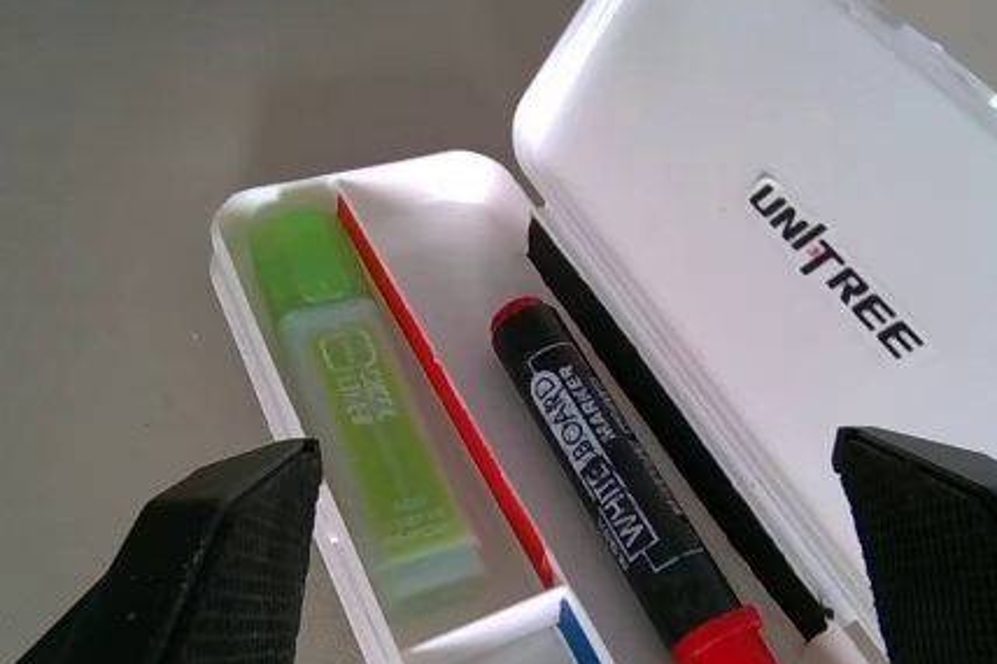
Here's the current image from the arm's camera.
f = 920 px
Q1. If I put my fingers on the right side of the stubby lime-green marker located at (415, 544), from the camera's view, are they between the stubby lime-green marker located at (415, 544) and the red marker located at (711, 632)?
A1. yes

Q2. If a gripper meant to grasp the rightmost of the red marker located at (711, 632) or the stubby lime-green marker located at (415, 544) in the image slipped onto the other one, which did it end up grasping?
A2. the stubby lime-green marker

